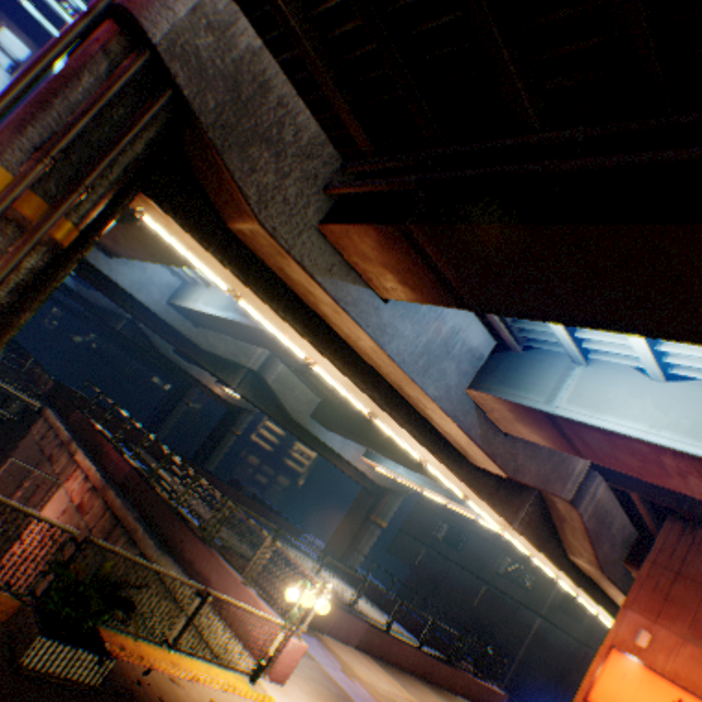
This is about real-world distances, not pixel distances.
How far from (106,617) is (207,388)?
56306 mm

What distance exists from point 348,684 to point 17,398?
24084mm

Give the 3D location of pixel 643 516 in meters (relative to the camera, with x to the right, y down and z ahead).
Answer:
(9.87, 5.57, 18.63)

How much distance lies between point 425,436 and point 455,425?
4.94 feet

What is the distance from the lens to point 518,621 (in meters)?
42.2

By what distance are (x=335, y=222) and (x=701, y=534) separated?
13416 mm

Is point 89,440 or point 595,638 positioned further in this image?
point 595,638

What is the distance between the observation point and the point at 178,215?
11147 mm

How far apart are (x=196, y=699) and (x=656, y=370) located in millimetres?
9637

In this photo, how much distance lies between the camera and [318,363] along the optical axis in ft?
46.5

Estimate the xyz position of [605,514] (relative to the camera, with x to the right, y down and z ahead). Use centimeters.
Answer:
(847, 545, 1854)

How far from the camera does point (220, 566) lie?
15290mm

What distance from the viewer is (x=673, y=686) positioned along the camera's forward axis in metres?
13.6

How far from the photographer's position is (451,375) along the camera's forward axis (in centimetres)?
1358

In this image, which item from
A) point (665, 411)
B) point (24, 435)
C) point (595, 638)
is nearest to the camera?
point (665, 411)

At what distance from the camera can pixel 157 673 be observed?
9348 millimetres

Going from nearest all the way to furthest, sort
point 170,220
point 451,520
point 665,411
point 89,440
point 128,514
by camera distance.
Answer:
point 665,411 → point 170,220 → point 128,514 → point 89,440 → point 451,520

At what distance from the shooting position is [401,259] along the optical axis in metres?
10.2

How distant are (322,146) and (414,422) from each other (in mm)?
7223

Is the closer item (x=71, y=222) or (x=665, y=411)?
(x=71, y=222)

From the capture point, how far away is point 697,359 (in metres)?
10.0

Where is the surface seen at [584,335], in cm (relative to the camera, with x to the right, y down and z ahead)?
(476, -30, 1157)

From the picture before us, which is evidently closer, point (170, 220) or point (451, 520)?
point (170, 220)
